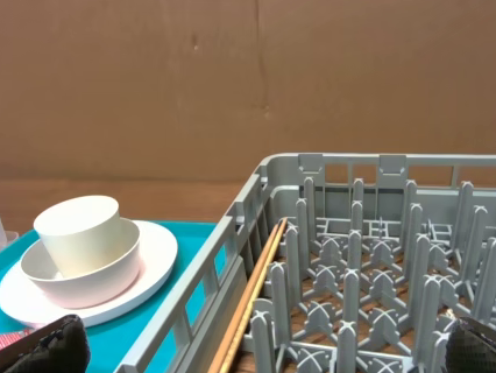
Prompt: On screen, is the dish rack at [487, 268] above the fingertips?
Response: Yes.

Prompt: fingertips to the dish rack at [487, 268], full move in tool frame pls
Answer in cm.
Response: Go 17cm right, 10cm down and 17cm forward.

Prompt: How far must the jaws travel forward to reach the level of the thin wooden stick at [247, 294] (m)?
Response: 0.21m more.

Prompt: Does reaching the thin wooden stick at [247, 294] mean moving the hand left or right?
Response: It's left for the thin wooden stick at [247, 294].

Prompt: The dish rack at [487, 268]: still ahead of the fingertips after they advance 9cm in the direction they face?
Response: Yes.

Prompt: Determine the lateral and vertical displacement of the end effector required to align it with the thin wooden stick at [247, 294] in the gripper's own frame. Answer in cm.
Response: Shift 2cm left and 15cm down.

